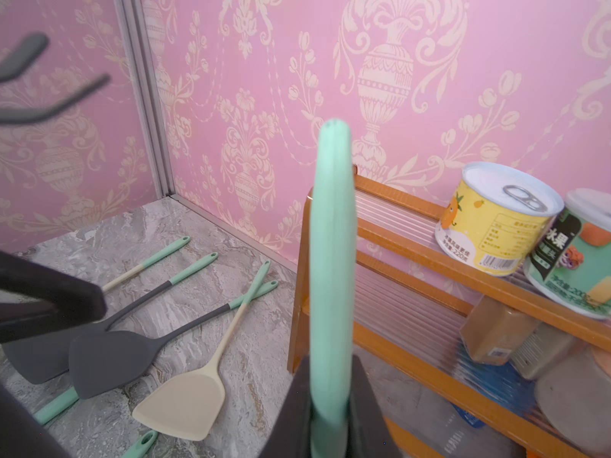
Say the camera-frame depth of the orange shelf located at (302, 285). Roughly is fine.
About 12 in
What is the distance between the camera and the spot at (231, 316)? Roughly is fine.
About 19 in
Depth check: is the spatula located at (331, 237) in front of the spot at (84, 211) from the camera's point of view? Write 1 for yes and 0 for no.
1
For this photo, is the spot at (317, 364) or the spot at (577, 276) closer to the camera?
The spot at (317, 364)
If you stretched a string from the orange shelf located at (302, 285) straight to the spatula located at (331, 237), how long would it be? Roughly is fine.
About 10 in
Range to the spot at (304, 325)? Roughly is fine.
About 14 in
